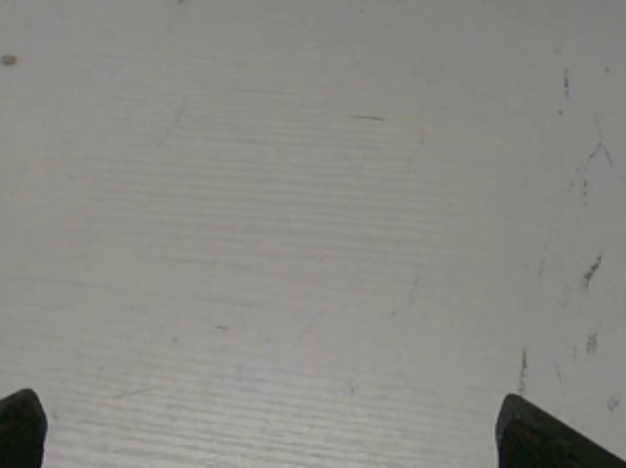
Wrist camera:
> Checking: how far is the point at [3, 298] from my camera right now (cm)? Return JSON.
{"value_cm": 26.9}
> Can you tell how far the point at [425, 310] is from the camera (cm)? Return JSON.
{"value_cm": 26.4}
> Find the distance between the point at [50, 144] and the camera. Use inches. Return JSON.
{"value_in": 12.0}
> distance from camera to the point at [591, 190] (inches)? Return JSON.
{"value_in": 11.3}
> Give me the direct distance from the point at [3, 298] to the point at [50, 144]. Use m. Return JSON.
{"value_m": 0.065}
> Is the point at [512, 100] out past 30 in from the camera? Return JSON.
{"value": false}
